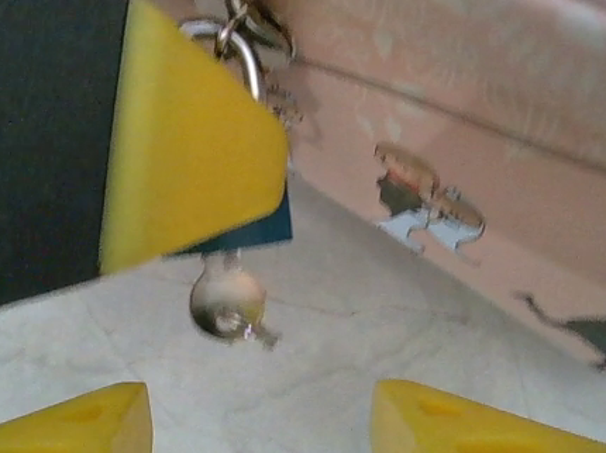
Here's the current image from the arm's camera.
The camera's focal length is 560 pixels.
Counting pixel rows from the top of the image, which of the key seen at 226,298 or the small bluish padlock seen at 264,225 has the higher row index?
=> the key
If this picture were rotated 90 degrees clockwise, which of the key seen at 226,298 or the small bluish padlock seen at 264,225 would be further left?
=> the key
